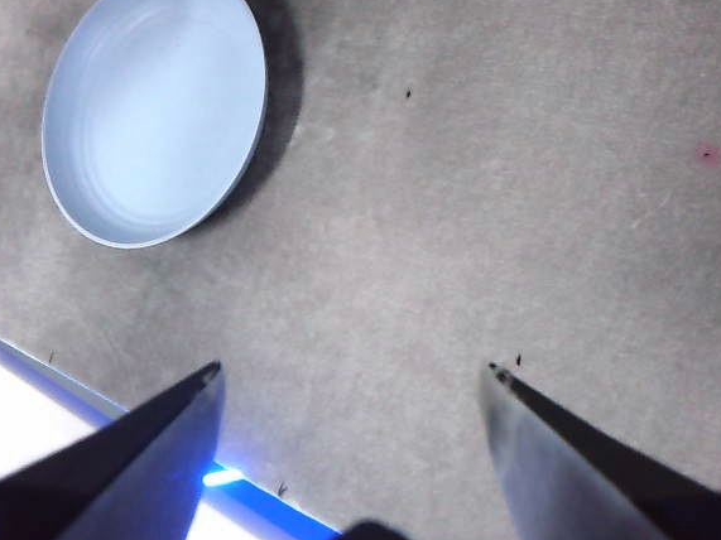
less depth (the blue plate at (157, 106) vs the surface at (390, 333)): the surface at (390, 333)
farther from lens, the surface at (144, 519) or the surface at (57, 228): the surface at (57, 228)
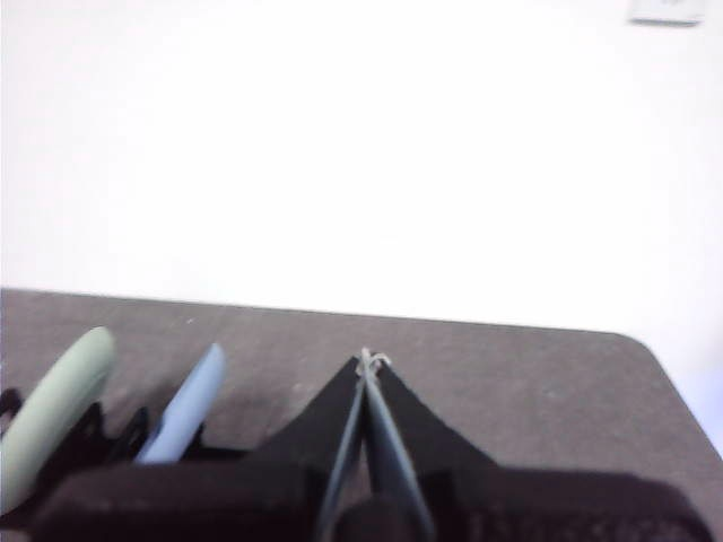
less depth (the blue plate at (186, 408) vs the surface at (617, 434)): the blue plate at (186, 408)
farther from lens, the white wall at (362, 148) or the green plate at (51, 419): the white wall
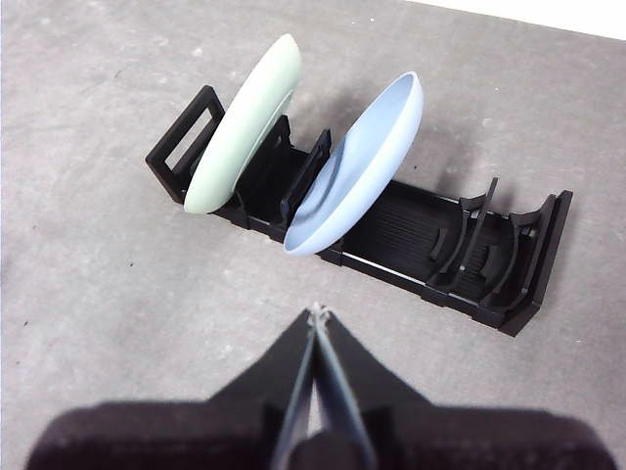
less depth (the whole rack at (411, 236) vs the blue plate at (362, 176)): the blue plate
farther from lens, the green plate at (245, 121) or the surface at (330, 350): the green plate at (245, 121)
